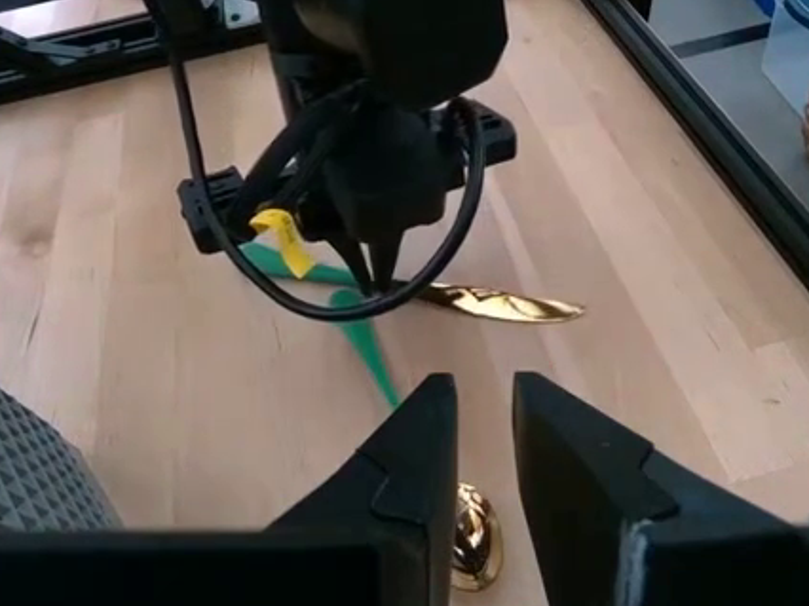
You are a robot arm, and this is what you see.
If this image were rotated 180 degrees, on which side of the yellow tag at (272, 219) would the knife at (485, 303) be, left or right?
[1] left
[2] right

[1]

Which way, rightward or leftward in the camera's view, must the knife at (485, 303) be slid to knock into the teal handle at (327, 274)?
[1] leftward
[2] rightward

[1]

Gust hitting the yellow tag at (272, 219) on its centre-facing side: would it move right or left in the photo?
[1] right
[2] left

[2]

